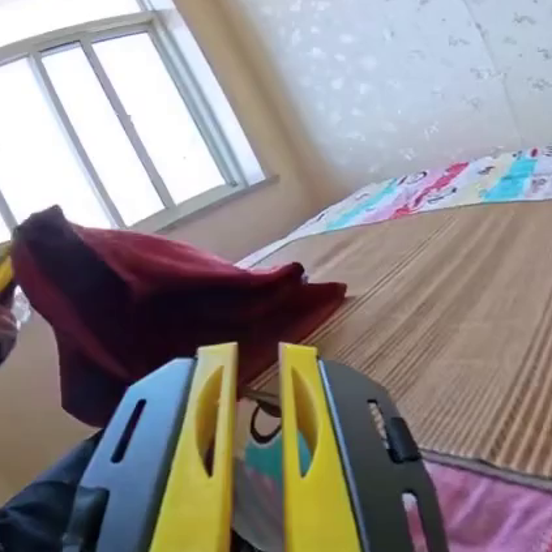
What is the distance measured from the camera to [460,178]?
151.5 cm

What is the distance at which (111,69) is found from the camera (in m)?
2.190

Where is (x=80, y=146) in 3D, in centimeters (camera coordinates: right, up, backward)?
(-114.9, 82.8, -198.5)

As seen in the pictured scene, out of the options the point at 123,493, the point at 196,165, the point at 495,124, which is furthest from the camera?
the point at 196,165

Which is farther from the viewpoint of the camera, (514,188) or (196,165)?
(196,165)

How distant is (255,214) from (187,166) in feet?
1.874

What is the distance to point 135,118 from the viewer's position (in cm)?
223.7

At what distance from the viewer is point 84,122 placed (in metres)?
2.043

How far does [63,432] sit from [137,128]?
192.0 centimetres

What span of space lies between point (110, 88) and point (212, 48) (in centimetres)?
76.2

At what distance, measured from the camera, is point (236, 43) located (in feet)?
8.138

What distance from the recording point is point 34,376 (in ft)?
5.208

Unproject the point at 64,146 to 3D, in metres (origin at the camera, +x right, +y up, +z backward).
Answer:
(-1.250, 0.841, -1.967)

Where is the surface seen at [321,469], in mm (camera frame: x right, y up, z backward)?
(11, -41, -71)

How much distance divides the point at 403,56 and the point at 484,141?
609 millimetres

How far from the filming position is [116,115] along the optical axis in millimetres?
2151

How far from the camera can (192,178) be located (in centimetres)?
241.1

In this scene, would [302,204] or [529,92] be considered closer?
[529,92]

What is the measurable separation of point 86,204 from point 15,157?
21.50 inches

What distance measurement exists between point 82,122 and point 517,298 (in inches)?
94.97

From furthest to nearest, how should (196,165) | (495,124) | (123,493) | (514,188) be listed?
(196,165), (495,124), (514,188), (123,493)

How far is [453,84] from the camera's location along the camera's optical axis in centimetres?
165.9

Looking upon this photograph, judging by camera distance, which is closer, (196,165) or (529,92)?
(529,92)
